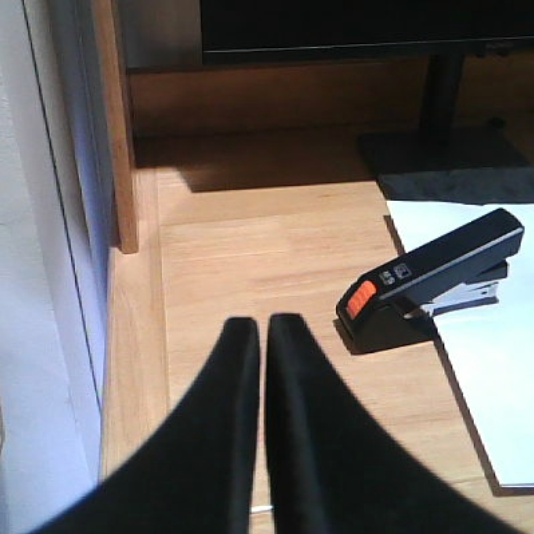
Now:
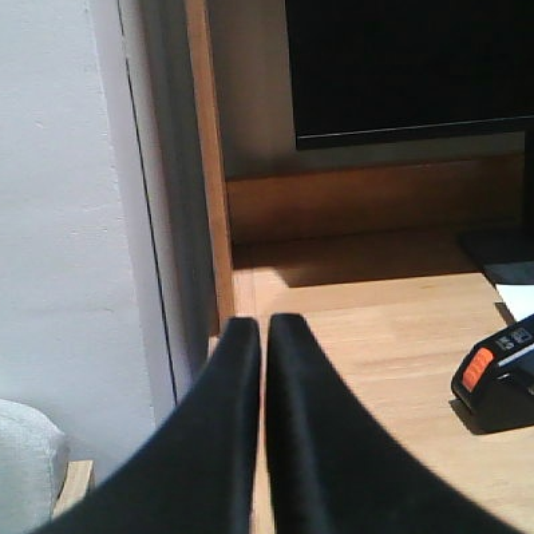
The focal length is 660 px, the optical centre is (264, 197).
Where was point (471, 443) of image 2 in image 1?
[349, 363]
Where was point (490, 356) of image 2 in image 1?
[373, 289]
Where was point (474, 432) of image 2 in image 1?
[352, 353]
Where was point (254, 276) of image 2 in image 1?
[157, 177]
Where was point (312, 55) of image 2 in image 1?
out of view
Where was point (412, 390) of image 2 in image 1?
[302, 308]
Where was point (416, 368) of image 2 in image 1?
[307, 285]
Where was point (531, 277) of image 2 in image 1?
[420, 190]
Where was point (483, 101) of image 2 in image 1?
[393, 24]
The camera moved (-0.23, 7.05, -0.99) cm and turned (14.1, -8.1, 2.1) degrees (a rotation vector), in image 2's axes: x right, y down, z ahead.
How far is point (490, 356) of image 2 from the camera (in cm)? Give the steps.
Match in image 1: (373, 289)
Lens distortion: small
With the camera's turn undone = (373, 289) rotated by (-14.1, 8.1, -2.1) degrees = (490, 465)
Disparity in y = 465 − 356 = 109 px
Pixels from centre = 465 − 197 = 268 px
Depth = (focal length × move down − pixels from centre × move ahead) / disparity = (660 × 7.05 − 268 × (-0.99)) / 109 = (4653 − (-265.32)) / 109 = 4918.32 / 109 = 45.1 cm
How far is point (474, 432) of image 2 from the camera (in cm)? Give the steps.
Match in image 1: (352, 353)
Lens distortion: small
With the camera's turn undone = (352, 353) rotated by (-14.1, 8.1, -2.1) degrees = (473, 542)
Disparity in y = 542 − 432 = 110 px
Pixels from centre = 542 − 197 = 345 px
Depth = (focal length × move down − pixels from centre × move ahead) / disparity = (660 × 7.05 − 345 × (-0.99)) / 110 = (4653 − (-341.55)) / 110 = 4994.55 / 110 = 45.4 cm
